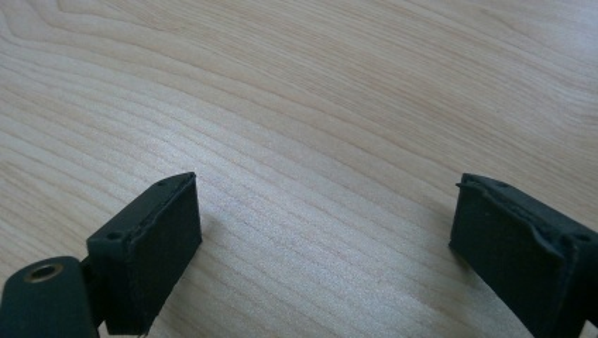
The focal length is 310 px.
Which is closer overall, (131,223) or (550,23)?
(131,223)

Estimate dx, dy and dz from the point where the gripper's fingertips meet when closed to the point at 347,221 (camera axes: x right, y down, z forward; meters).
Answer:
(0.008, 0.011, -0.008)

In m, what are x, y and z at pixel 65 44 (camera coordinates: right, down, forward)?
(-0.111, -0.059, 0.145)

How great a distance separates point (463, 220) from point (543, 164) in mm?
60

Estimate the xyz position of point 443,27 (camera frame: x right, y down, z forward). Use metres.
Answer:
(0.071, -0.069, 0.149)

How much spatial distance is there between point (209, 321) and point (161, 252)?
0.036 metres

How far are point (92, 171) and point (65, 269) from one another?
0.070 meters

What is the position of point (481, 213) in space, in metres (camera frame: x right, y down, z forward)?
(0.044, 0.011, 0.074)

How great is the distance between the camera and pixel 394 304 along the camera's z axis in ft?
0.301

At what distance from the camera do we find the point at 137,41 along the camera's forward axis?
0.145m

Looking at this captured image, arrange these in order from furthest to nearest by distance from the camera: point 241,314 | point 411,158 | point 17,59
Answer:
point 17,59, point 411,158, point 241,314

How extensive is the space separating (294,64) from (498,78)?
0.296ft

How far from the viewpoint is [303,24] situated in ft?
0.492

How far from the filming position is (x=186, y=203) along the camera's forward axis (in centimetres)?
7.9

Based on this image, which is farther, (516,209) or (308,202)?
(308,202)

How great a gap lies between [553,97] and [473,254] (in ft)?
0.312

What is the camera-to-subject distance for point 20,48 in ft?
0.470

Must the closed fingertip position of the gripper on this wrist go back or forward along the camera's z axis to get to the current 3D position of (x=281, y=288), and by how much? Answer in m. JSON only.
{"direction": "back", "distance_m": 0.018}

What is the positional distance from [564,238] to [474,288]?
4.6 centimetres

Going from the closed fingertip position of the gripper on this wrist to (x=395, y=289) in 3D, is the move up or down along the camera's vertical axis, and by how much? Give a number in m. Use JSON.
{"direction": "down", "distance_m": 0.031}

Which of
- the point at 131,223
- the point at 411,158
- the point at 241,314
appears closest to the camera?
the point at 131,223

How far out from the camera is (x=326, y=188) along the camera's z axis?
0.110m

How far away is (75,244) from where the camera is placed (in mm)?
101

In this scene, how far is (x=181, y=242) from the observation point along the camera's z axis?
77 millimetres

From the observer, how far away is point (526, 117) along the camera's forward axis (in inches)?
4.86

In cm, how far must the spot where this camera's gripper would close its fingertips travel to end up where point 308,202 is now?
0.9

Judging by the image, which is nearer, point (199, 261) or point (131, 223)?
point (131, 223)
